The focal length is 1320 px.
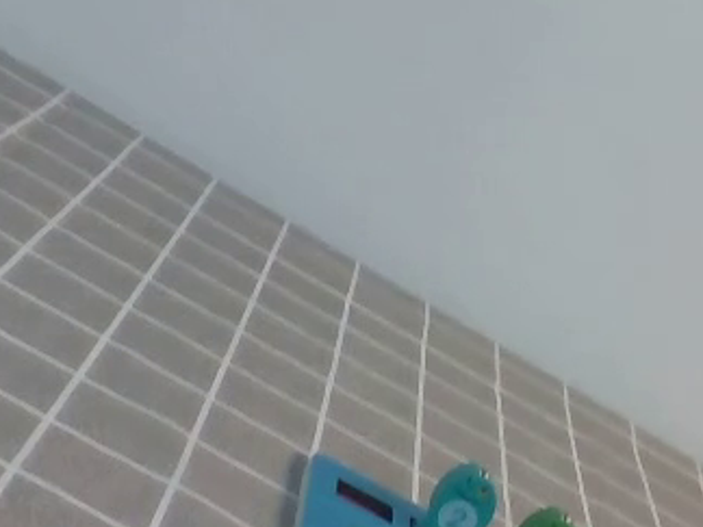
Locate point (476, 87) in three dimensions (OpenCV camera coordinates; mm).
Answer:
(71, -100, 758)

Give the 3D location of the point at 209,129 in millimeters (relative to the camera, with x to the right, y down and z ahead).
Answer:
(-83, -79, 781)

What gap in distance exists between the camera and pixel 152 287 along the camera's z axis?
1.978 ft

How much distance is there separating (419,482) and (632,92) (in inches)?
11.53

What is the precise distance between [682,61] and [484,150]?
0.119m

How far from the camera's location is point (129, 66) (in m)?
0.774

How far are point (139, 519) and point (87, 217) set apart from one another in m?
0.239

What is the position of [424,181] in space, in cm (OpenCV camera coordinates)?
(4.3, -4.8, 77.9)

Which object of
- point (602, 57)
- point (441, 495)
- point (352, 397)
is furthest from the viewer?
point (602, 57)

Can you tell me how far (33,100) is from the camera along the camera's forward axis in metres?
0.743

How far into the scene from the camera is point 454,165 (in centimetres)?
77.5

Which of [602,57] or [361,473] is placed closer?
[361,473]

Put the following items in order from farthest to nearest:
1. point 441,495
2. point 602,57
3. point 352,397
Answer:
point 602,57
point 352,397
point 441,495

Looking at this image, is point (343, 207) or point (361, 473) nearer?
point (361, 473)

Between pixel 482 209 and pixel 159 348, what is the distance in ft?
0.942

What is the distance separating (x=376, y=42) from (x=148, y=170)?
0.483 feet

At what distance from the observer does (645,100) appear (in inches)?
29.59

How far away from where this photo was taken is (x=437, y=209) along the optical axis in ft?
2.575

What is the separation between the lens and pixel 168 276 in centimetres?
62.5

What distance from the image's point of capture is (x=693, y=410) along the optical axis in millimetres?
813

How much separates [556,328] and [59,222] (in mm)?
327

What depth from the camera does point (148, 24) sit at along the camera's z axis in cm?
76.5
